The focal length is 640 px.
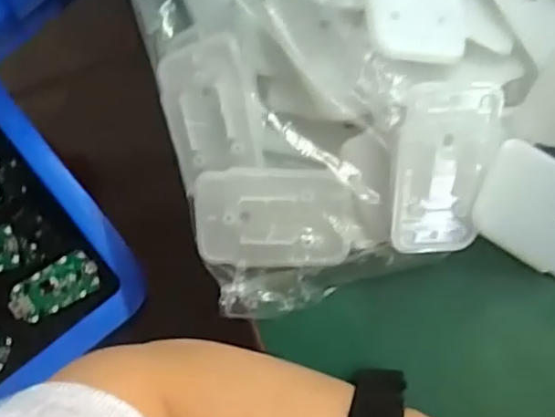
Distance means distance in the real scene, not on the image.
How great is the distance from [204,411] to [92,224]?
223 millimetres

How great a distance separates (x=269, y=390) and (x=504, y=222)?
13.1 centimetres

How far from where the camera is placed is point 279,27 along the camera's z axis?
0.29 meters

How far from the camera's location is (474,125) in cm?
27.9

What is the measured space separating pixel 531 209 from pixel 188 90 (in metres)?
0.16

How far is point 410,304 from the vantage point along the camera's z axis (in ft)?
1.01

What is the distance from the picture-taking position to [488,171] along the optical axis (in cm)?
28.7

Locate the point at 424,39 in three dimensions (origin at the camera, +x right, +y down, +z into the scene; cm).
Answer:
(5.7, -6.7, 27.6)

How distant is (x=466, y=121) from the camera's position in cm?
27.8

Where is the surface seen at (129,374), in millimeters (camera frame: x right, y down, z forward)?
(-58, 65, 242)

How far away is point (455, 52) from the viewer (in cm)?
28.2

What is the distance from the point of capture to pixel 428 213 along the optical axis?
0.913 feet

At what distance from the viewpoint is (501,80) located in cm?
29.4

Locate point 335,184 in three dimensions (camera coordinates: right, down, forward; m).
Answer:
(0.024, -0.009, 0.286)

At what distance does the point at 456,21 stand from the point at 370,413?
0.539ft

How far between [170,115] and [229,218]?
5.6cm

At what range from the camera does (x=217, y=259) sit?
11.78 inches
